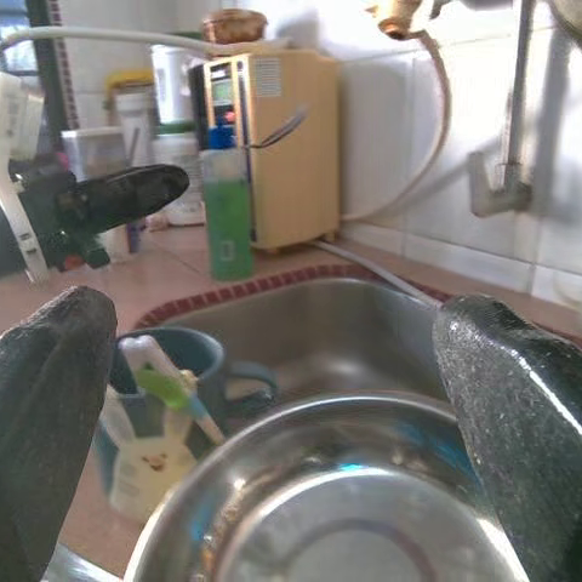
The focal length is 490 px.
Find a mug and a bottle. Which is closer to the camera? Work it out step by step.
Mug: pixel (149, 443), depth ≈ 24.8 cm
Bottle: pixel (224, 169), depth ≈ 62.2 cm
Depths: 24.8 < 62.2
Closer to the camera: mug
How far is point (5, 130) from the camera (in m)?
0.27
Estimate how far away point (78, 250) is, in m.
0.30
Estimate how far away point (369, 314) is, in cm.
66.1
